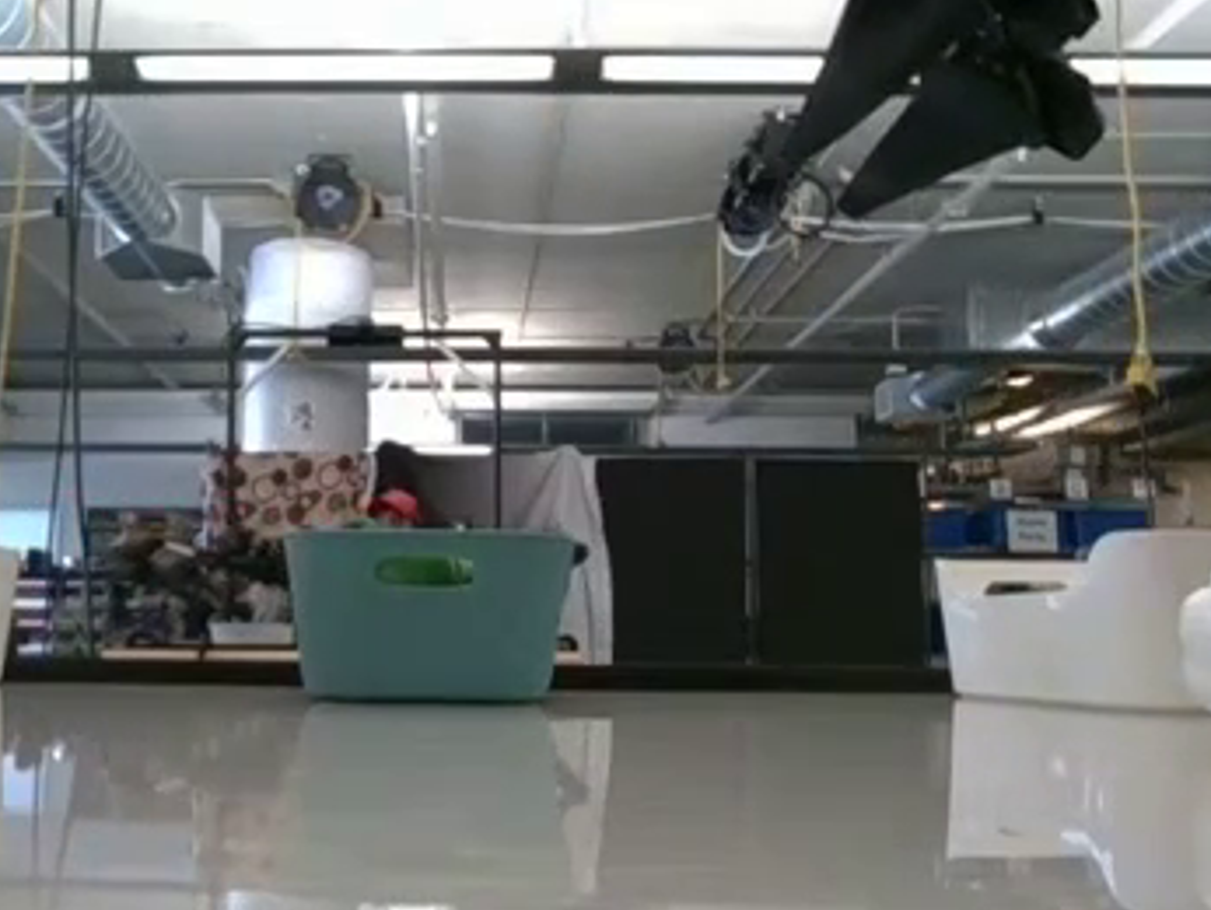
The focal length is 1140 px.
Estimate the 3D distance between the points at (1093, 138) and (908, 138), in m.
0.077
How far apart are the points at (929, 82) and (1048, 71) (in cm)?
4.6
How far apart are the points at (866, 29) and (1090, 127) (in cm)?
11.9
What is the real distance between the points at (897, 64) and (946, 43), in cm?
1.7
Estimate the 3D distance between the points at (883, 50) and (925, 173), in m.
0.068
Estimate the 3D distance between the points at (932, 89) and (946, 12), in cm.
8.6
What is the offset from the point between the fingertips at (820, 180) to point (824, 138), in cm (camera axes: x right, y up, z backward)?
-0.8, 0.7, 2.9
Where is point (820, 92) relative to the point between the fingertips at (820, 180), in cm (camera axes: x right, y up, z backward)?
-1.0, 2.3, 3.0
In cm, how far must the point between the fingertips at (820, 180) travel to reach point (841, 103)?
4.0
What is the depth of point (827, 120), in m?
0.415
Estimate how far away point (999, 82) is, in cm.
44.9
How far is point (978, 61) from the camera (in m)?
0.454
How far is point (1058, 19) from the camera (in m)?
0.417
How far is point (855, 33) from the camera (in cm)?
41.0
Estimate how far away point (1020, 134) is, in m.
0.443
